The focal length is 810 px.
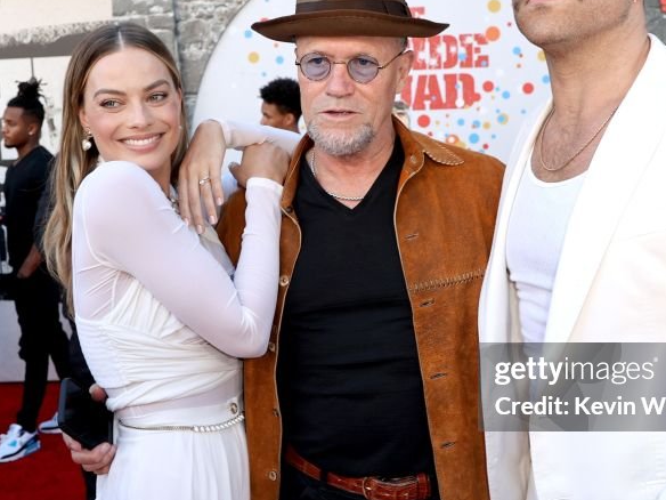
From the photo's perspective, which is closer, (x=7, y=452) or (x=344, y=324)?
(x=344, y=324)

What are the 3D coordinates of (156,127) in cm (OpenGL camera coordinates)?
(-42, 29, -195)

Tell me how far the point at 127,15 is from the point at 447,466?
4.40m

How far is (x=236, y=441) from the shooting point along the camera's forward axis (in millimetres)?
1961

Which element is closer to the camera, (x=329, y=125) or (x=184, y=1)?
(x=329, y=125)

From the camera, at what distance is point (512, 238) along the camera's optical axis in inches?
65.3

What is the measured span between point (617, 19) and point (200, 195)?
1.03 meters

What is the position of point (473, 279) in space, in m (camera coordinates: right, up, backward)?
(0.34, -0.07, -1.94)

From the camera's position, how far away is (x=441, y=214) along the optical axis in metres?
1.98

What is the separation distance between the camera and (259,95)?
218 inches

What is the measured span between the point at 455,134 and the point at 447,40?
63 centimetres

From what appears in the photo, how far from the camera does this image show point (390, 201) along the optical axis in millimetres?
2007

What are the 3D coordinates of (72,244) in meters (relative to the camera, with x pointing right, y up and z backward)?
(-0.61, 0.01, -1.94)

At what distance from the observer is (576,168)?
1607 millimetres

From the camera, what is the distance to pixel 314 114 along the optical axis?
6.54 feet

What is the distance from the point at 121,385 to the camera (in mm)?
1899

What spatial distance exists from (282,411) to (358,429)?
0.20 meters

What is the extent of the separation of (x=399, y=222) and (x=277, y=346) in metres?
0.42

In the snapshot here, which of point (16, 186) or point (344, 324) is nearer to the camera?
point (344, 324)

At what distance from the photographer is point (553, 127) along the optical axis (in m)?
1.76

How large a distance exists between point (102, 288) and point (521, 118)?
4.24 metres
